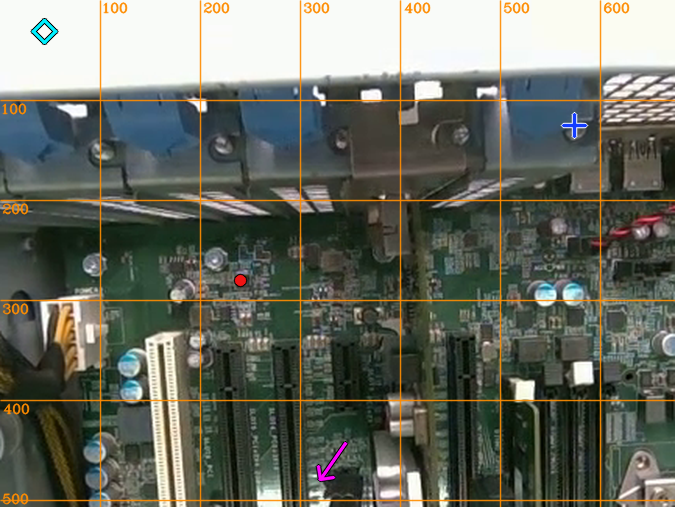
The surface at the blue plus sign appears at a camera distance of 11 cm.
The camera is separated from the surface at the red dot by 22 cm.
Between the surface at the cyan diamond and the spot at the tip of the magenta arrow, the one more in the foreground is the surface at the cyan diamond.
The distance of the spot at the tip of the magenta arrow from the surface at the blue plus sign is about 16 cm.
